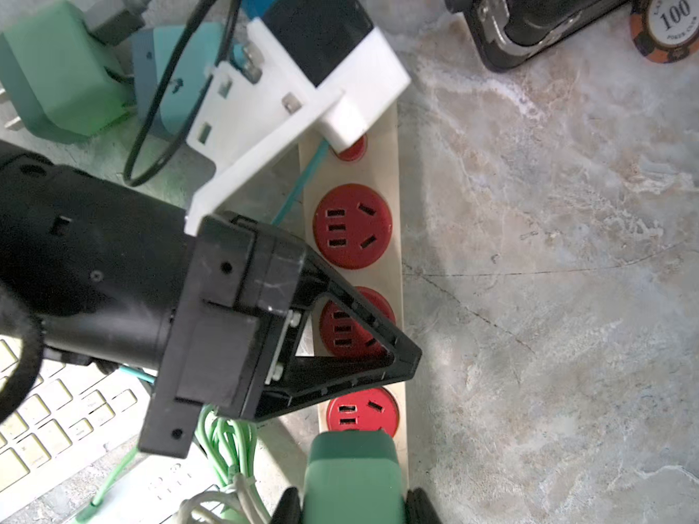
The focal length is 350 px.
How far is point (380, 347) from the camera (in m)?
0.168
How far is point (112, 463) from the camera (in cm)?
21.5
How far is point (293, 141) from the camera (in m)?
0.117
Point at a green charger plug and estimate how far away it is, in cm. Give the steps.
Location: (68, 89)
Endpoints: (12, 103), (110, 48)
Span in the image = sqrt((110 - 12)**2 + (103 - 48)**2) = 112 px
Actual span ~ 4.9 cm
Distance from the camera = focal length * actual span / span in the image = 350 * 4.9 / 112 = 15.3 cm
